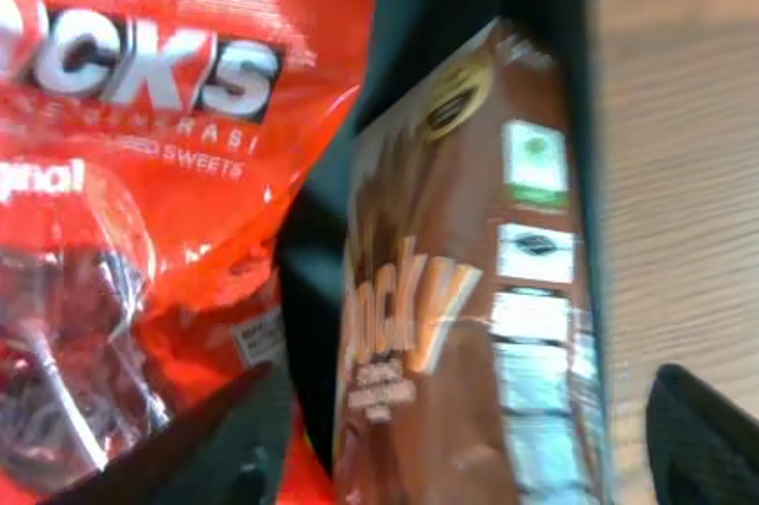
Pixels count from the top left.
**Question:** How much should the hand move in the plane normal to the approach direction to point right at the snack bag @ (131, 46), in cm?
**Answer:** Left by 7.2 cm / up by 4.6 cm

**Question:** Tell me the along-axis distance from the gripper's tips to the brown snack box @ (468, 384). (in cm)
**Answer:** Roughly 1.8 cm

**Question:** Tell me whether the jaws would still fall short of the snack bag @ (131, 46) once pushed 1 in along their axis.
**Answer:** Yep

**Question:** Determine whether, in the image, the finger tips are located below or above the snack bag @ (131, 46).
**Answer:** Below

